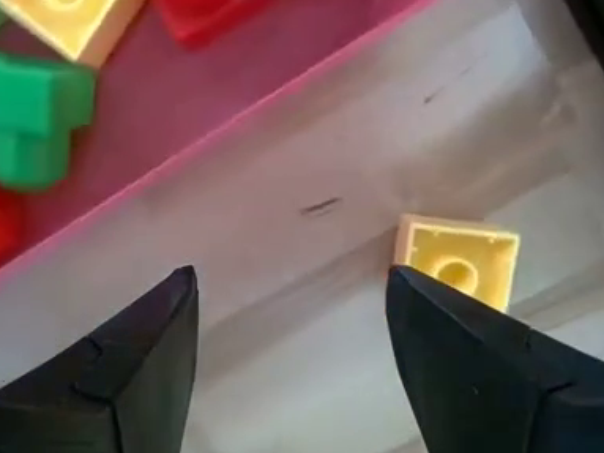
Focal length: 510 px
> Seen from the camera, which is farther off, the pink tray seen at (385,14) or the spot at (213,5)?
the pink tray seen at (385,14)
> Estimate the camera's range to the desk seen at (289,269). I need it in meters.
0.18 m
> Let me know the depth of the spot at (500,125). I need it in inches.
7 in
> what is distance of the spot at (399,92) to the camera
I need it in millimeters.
169 mm
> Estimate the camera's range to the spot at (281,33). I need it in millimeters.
165 mm
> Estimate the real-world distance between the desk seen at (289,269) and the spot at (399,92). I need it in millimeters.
70 mm
